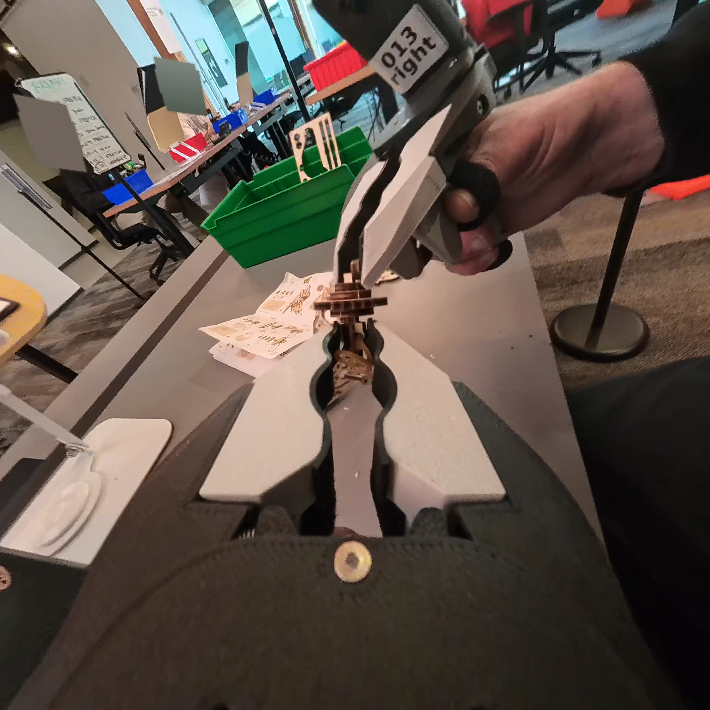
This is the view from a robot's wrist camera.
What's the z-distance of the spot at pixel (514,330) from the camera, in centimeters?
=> It's about 26.3 centimeters away.
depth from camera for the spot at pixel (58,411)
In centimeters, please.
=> About 49.7 centimeters.
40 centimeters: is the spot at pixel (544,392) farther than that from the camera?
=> nope
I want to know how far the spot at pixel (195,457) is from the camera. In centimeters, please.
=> 7.1 centimeters from the camera.
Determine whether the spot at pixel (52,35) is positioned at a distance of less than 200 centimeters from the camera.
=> nope
